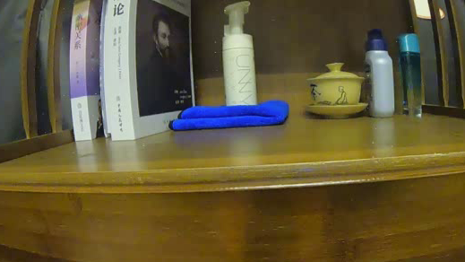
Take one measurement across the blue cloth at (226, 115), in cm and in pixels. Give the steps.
Real size ~ 13.7 cm
Edges: (176, 119), (288, 111)
Size in the image = sqrt((288 - 176)**2 + (119 - 111)**2) = 112 px
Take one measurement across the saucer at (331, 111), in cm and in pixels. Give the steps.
Real size ~ 7.4 cm
Edges: (308, 111), (364, 109)
Size in the image = sqrt((364 - 308)**2 + (111 - 109)**2) = 56 px
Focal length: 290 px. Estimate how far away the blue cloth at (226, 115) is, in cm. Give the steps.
Distance from the camera = focal length * real size / size in the image = 290 * 13.7 / 112 = 35.5 cm
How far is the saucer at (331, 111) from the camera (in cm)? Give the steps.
Distance from the camera = focal length * real size / size in the image = 290 * 7.4 / 56 = 38.3 cm
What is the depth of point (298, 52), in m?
0.46
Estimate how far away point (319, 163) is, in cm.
15.1
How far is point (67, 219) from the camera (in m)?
0.15
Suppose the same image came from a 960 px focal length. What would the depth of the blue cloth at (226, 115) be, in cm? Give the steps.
Distance from the camera = focal length * real size / size in the image = 960 * 13.7 / 112 = 117.4 cm
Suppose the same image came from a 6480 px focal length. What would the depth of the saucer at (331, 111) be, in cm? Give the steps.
Distance from the camera = focal length * real size / size in the image = 6480 * 7.4 / 56 = 856.3 cm
